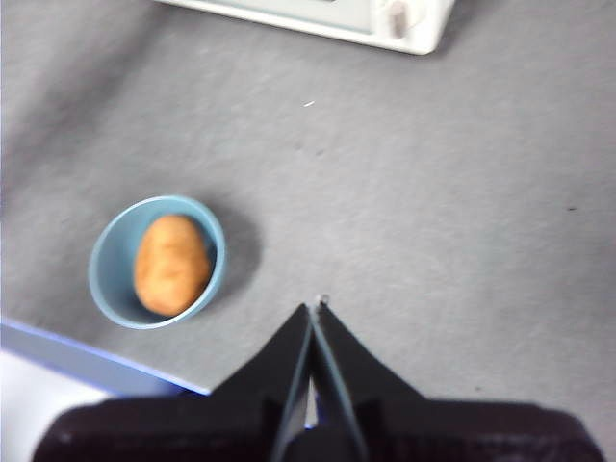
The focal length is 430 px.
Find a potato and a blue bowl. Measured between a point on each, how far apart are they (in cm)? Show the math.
Potato: pixel (171, 262), depth ≈ 38.6 cm
Blue bowl: pixel (110, 269), depth ≈ 40.6 cm
Difference in the image plane ≈ 6.4 cm
Depth difference = 40.6 - 38.6 = 2.0 cm
Distance = sqrt(difference in the image plane^2 + depth difference^2) = sqrt(6.4^2 + 2.0^2) = 6.7 cm
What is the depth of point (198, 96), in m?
0.51
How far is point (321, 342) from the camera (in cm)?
10.4
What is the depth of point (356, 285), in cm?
41.4
